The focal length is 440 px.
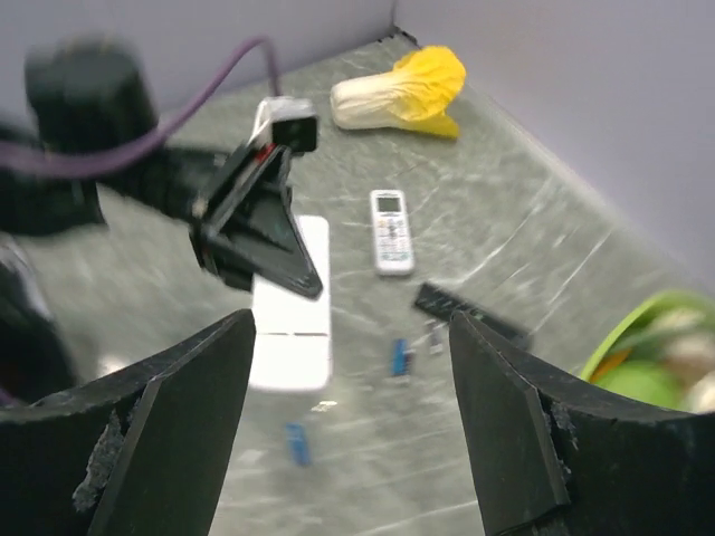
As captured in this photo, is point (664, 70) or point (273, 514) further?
point (664, 70)

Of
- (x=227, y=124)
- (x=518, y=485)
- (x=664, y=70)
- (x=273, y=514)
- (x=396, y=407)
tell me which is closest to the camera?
(x=518, y=485)

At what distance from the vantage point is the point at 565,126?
684 mm

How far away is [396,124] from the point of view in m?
0.692

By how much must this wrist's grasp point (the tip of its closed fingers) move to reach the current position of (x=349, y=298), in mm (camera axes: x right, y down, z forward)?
(-16, 24, 407)

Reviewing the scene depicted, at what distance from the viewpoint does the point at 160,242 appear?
57.1 centimetres

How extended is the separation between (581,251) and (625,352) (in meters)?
0.178

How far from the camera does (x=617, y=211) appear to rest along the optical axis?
67.0 centimetres

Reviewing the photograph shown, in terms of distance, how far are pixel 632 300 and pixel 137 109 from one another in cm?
62.0

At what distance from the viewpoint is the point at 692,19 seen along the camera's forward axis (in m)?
0.486

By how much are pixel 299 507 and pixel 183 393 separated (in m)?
0.404

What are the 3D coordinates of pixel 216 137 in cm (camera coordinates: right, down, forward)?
(-22.9, -19.6, 67.1)

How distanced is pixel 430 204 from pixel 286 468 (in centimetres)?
39.8

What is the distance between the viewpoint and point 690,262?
0.621 meters

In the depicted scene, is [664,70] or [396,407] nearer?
[396,407]

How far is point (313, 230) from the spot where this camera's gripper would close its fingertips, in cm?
19.1

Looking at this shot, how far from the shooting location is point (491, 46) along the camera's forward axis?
725mm

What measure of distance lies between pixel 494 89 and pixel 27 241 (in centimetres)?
71.1

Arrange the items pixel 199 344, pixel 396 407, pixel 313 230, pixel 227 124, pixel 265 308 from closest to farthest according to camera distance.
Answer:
pixel 199 344
pixel 265 308
pixel 313 230
pixel 396 407
pixel 227 124

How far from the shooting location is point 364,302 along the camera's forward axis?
556 millimetres

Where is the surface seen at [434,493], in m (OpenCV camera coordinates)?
(0.071, 0.237, 0.453)

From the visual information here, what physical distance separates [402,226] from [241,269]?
30.8 cm

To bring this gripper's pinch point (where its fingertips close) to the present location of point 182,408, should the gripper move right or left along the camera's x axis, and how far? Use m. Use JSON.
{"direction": "left", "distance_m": 0.034}

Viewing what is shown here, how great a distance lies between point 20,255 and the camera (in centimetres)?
54.0

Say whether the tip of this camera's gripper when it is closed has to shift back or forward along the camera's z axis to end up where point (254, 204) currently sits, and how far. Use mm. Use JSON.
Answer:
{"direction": "forward", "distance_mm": 172}

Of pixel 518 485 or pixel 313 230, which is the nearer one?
pixel 518 485

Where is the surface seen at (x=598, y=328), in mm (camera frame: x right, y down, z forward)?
(303, 83, 569)
